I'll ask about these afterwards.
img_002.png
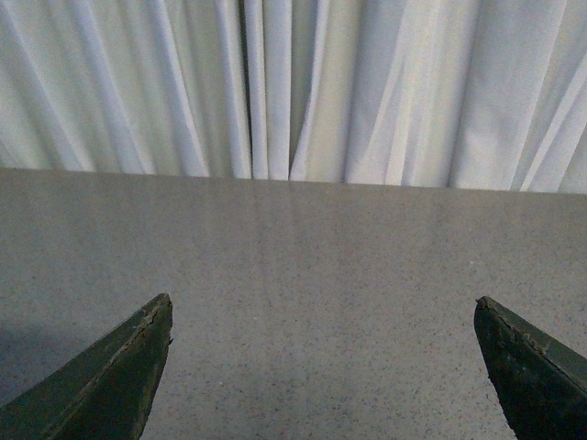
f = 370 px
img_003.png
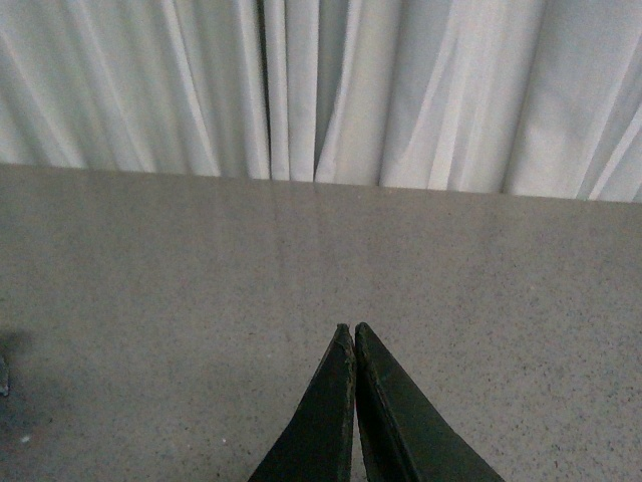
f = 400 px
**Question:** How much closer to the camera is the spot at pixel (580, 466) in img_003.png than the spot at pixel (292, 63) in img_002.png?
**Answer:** 30.3cm

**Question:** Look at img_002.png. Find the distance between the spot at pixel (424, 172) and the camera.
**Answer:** approx. 66.0cm

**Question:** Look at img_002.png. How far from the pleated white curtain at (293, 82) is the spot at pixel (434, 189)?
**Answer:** approx. 30.7cm

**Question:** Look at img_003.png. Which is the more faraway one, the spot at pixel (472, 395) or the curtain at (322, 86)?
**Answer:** the curtain at (322, 86)

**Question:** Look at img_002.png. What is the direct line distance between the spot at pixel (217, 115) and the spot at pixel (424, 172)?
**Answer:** approx. 39.2cm

